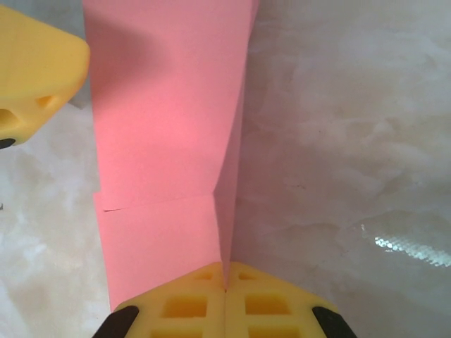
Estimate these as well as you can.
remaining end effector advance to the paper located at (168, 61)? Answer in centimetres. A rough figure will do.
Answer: 6 cm
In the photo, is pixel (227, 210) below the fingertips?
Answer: no
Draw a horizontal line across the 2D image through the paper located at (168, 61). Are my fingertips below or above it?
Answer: below
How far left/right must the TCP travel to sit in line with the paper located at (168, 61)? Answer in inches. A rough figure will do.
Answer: left 1 in
